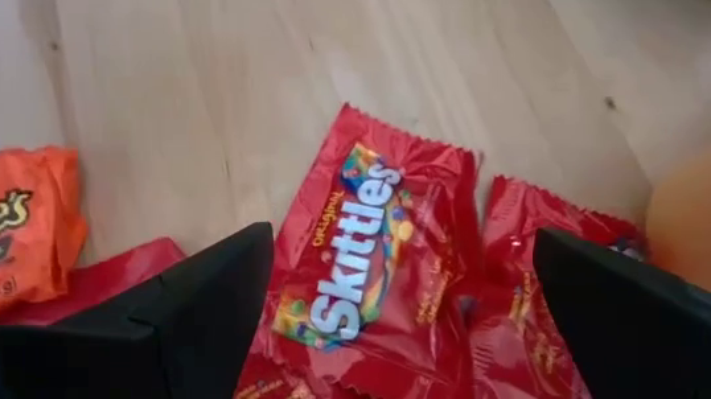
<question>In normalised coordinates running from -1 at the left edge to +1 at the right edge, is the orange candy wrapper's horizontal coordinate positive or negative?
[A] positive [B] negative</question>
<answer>[B]</answer>
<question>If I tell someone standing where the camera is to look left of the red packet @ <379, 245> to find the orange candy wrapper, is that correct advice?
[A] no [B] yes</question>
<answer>[B]</answer>
